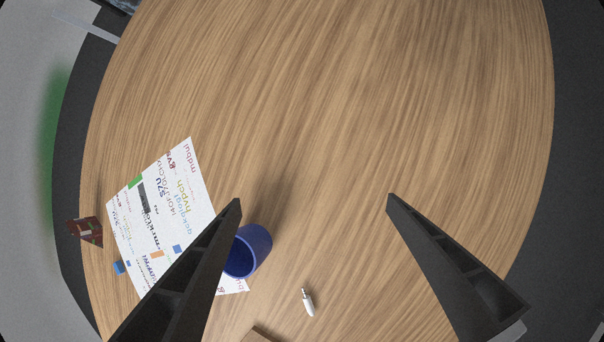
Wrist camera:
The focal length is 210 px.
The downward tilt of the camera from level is 77 deg.
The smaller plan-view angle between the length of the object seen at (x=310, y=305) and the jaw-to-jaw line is 74 deg.
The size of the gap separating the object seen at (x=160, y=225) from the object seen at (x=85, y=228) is 54 mm.
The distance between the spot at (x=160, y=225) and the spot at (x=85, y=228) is 254 mm.
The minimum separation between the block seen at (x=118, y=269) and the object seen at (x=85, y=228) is 72 mm.
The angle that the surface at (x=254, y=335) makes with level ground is 1 deg.
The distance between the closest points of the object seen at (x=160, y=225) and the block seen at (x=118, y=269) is 11 mm.
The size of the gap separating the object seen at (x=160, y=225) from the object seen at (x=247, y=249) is 17 mm.
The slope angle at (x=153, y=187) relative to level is 0 deg.
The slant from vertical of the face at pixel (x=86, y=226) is 1 deg.
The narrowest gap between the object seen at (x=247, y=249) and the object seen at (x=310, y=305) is 52 mm.
